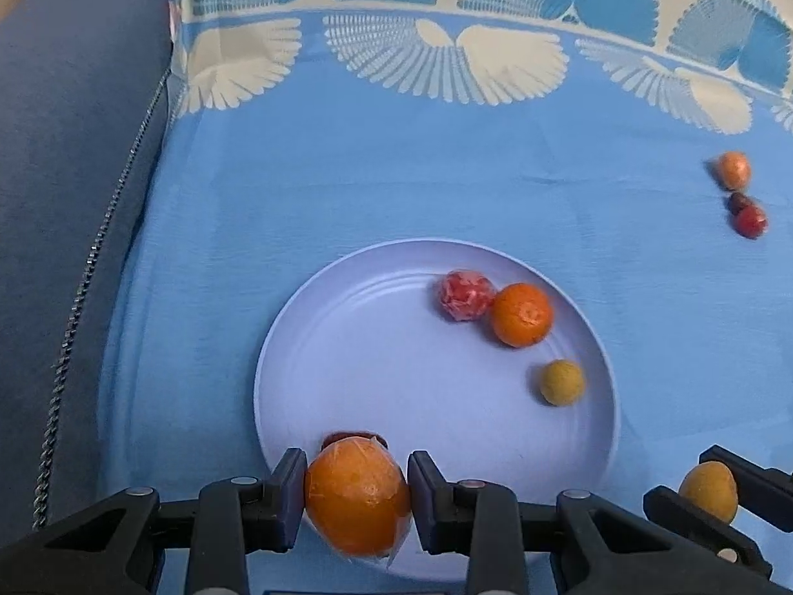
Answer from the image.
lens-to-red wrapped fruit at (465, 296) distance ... 0.270 m.
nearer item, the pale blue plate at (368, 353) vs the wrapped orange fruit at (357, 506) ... The wrapped orange fruit.
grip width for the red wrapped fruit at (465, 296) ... 0.034 m.
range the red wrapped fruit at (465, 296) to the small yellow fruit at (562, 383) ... 0.074 m.
